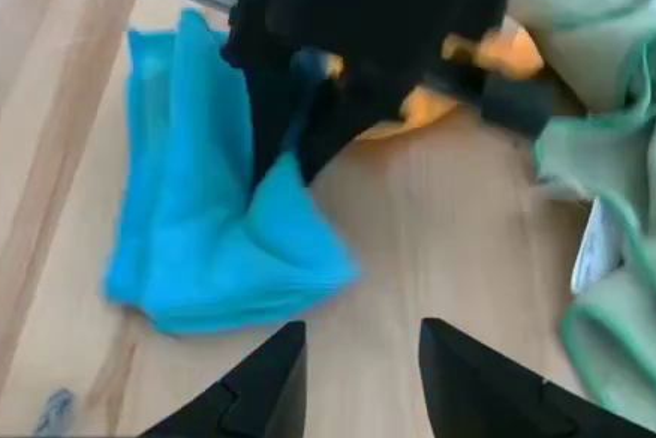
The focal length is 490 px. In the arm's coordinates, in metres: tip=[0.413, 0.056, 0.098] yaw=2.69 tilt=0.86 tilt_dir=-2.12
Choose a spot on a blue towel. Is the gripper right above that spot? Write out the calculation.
Blue towel: at (210, 209)
Going straight down, the gripper lands at: (313, 421)
Error right in the image ≈ -0.049 m
Error up in the image ≈ 0.087 m
Image right, in the arm's axes = (cos(yaw), sin(yaw)) = (cos(2.69), sin(2.69)) = (-0.900, 0.436)
Image up, in the arm's axes = (-sin(yaw), cos(yaw)) = (-0.436, -0.900)
Move = error right * image right + error up * image up = -0.049 * (-0.900, 0.436) + 0.087 * (-0.436, -0.900) = (0.006, -0.100) m
Goal = tip + move = (0.413, 0.056) + (0.006, -0.100) = (0.419, -0.044) m
Distance to move = sqrt(0.006^2 + (-0.100)^2) = 0.100 m
Lined up (within 0.02 m)? 0.100 >= 0.02, so no
